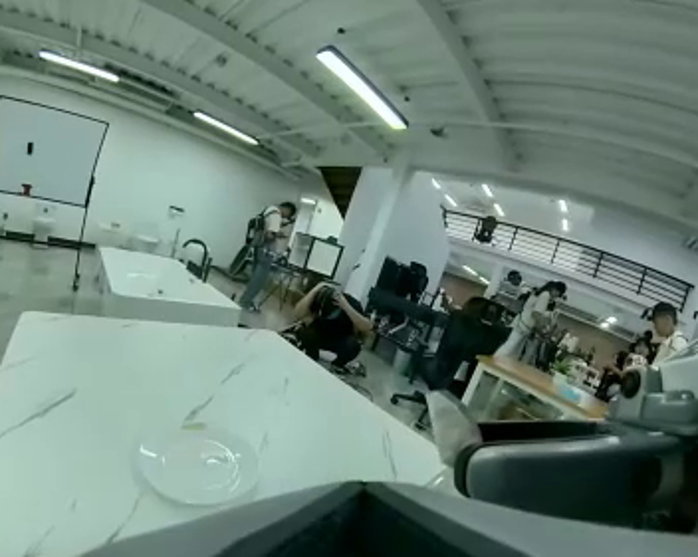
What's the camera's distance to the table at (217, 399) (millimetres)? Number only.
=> 478
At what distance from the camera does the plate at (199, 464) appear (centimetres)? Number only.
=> 30.8
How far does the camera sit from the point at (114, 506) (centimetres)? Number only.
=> 20.3
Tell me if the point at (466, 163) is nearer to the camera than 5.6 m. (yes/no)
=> Yes.
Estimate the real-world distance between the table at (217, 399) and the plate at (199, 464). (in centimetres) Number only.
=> 17.7
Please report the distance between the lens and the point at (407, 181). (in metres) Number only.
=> 4.163
